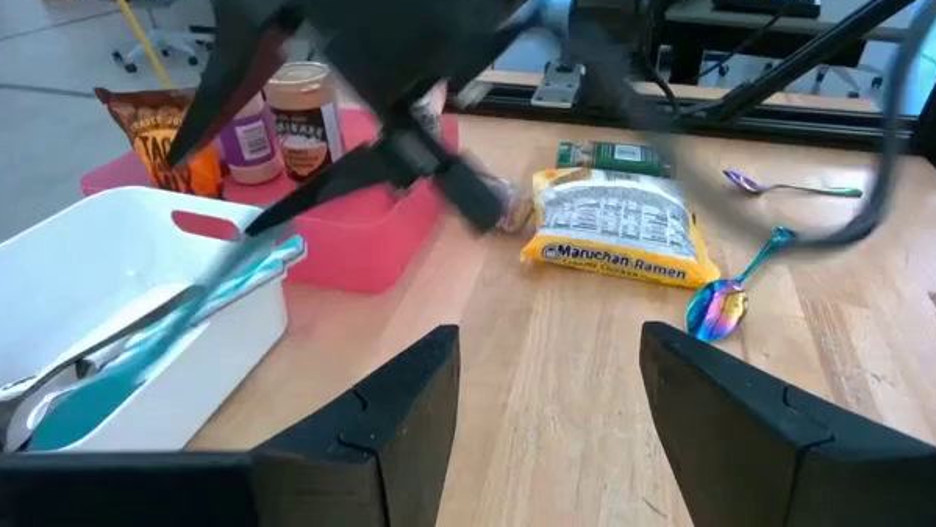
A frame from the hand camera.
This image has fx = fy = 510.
Is the spoon at pixel <719, 302> to the gripper's left or to its right?
Answer:
right
Is the noodle packet at pixel <618, 229> on the gripper's line, within 0.04 meters? Answer yes or no.
Answer:
no
Ignoring left-right and up-down, how far ahead of the fingers along the gripper's axis is the noodle packet at pixel <618, 229> (m)?
Answer:
0.263
